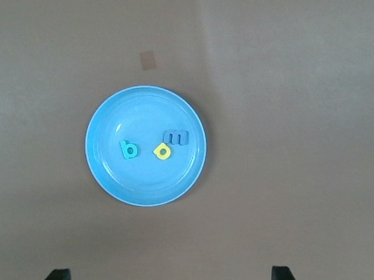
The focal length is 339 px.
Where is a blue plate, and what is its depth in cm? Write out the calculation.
Location: (109, 177)
Edge pixels: (84, 146), (206, 146)
Apparent size = 206 - 84 = 122 px
Real size ≈ 19.9 cm
Distance = focal length × real size / apparent size = 339 × 19.9 / 122 = 55.3 cm
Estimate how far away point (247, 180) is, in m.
0.58
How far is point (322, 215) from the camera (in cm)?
58.4
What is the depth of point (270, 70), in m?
0.56
